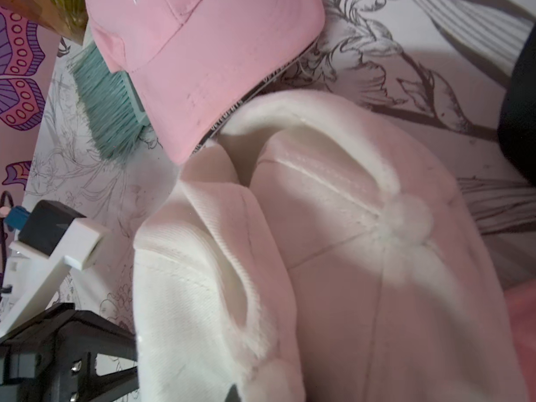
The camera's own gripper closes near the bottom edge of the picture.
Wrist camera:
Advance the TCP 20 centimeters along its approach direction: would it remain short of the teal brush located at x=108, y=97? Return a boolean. True
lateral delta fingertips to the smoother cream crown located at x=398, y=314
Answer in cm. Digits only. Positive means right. +4.0
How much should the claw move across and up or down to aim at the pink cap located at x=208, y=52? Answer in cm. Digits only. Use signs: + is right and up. (-3.8, +10.0)
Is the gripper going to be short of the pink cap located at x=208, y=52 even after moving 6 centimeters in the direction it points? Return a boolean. True
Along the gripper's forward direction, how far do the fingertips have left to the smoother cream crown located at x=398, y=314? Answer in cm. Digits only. 0.8
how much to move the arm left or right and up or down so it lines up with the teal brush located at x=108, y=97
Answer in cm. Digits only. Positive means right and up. (-16.3, +6.8)
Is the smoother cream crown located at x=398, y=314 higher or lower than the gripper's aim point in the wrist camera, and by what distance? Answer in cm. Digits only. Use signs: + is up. +2.6
